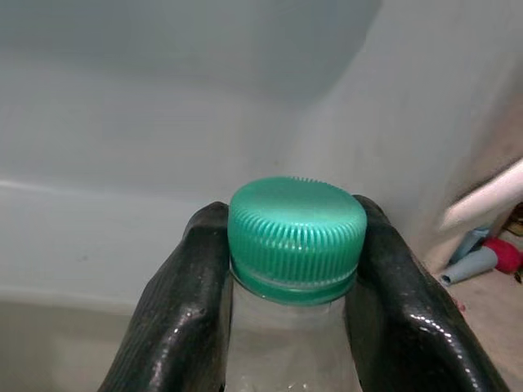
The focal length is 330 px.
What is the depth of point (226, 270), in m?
0.065
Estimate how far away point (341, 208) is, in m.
0.071
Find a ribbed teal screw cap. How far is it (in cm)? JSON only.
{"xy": [297, 229], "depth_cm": 6.4}
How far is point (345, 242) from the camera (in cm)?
6.5
